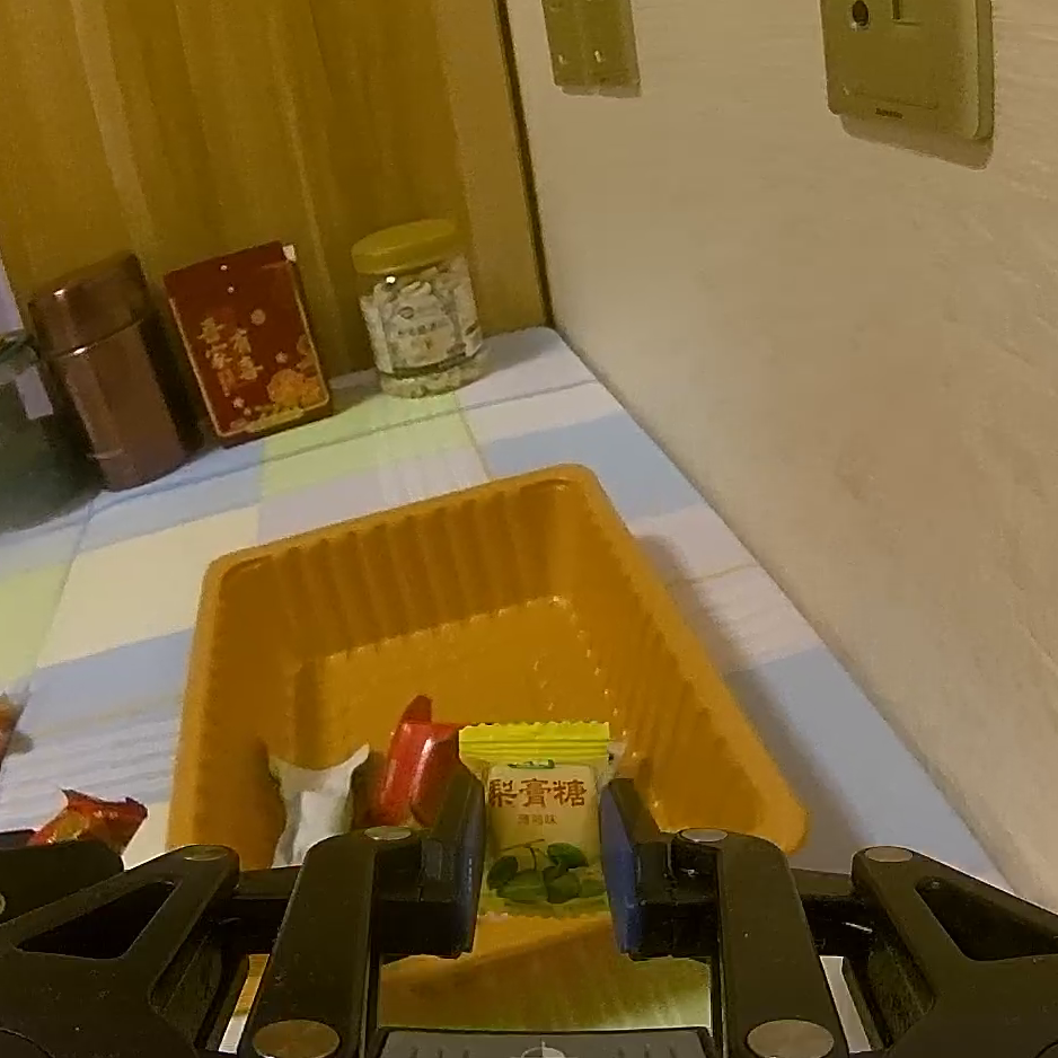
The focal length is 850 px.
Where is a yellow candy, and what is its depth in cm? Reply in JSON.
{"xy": [537, 820], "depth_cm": 13.7}
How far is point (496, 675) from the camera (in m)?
0.427
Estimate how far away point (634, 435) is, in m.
0.612
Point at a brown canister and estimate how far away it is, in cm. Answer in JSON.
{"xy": [108, 367], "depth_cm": 63.5}
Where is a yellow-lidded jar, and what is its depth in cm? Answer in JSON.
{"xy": [420, 311], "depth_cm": 67.8}
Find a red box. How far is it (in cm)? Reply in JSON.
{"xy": [250, 345], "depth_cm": 66.5}
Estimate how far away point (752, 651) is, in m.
0.414
